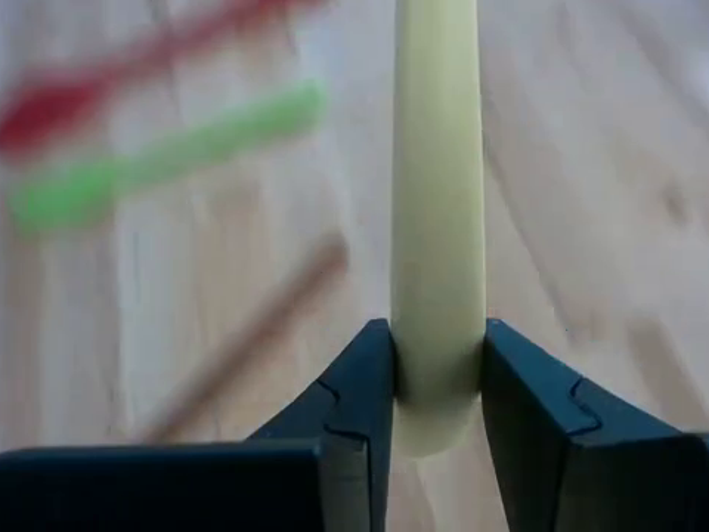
The distance from the camera to the point at (436,314) is 9.3cm.
The cream-handled utensil at (437,209) has a depth from the camera of 9.5cm.
The direct distance between the point at (693,36) and the cream-handled utensil at (437,209) works out to 29.6cm.
The point at (412,145) has a depth from the camera of 9.9cm.
Between the point at (492,62) and the point at (445,290), the object deeper in the scene is the point at (492,62).
